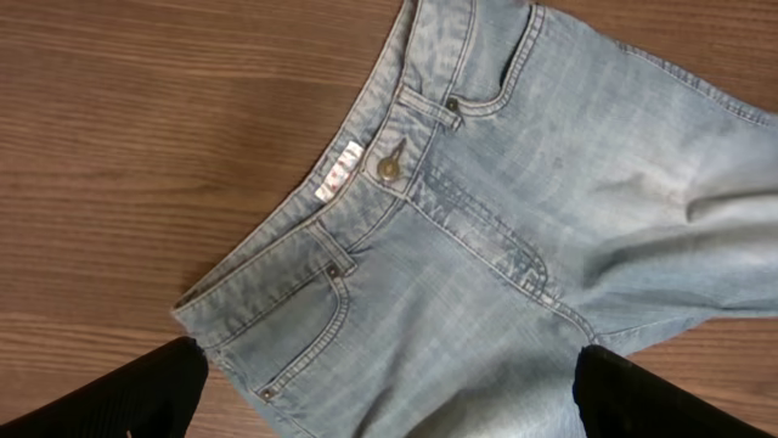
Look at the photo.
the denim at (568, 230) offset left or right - right: 150 millimetres
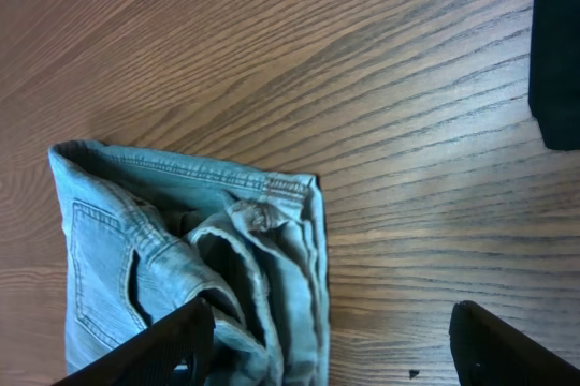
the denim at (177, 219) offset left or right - left: 119 millimetres
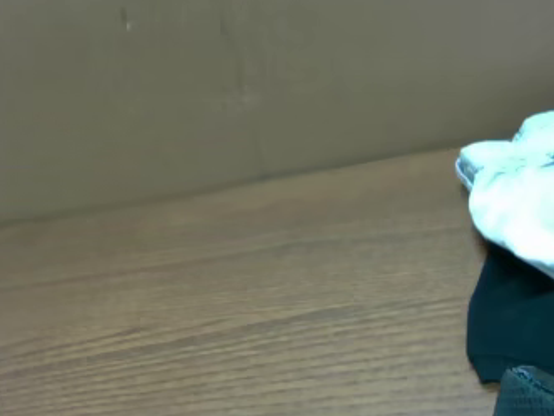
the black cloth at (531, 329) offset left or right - right: 169 millimetres
